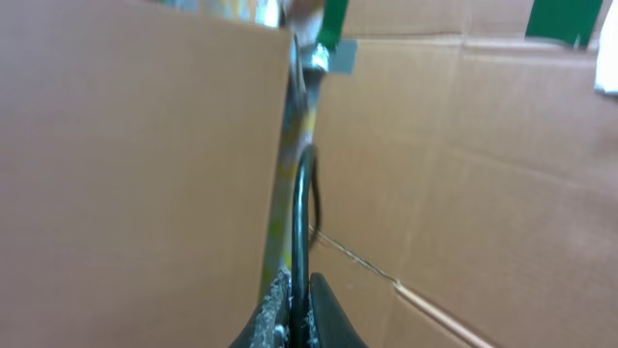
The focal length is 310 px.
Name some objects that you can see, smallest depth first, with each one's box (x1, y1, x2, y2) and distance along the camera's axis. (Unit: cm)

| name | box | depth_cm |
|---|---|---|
| green plastic object | [526, 0, 603, 49] | 27.0 |
| brown cardboard box | [311, 0, 618, 348] | 33.4 |
| brown cardboard box | [0, 0, 290, 348] | 37.2 |

